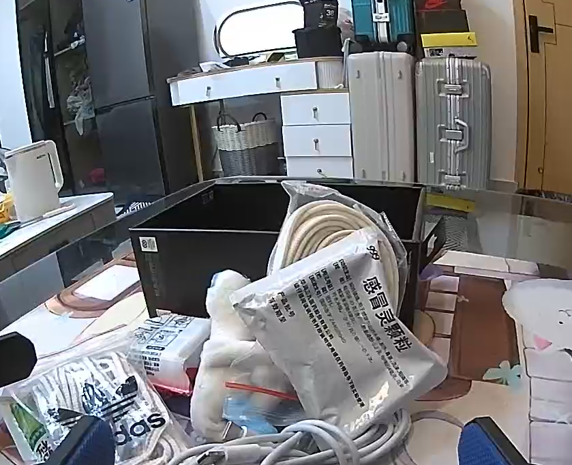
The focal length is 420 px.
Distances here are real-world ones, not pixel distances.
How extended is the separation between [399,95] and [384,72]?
124 millimetres

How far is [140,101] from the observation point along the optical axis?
2256 millimetres

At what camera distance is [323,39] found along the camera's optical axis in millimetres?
1902

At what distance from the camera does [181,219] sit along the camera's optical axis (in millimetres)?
308

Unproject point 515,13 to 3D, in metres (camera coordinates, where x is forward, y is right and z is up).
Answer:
(1.824, 1.224, 1.262)

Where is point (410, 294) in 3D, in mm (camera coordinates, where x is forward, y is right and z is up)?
(205, 64, -31)

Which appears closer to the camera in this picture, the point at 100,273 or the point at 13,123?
the point at 100,273

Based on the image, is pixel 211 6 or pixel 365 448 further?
pixel 211 6

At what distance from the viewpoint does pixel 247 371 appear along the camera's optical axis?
0.169 meters

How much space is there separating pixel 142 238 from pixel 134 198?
2.449 m

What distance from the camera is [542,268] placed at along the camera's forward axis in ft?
1.073

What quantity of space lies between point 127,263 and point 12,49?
3.249 meters

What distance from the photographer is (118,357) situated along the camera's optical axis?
0.636 ft

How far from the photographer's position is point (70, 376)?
0.580ft

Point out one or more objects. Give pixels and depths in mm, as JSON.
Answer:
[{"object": "black box", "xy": [200, 249], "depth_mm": 243}, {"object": "plush doll", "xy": [227, 365], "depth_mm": 177}]

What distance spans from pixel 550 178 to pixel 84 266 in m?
2.428

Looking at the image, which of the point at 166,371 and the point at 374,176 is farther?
the point at 374,176

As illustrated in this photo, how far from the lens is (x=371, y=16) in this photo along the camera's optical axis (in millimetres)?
1753
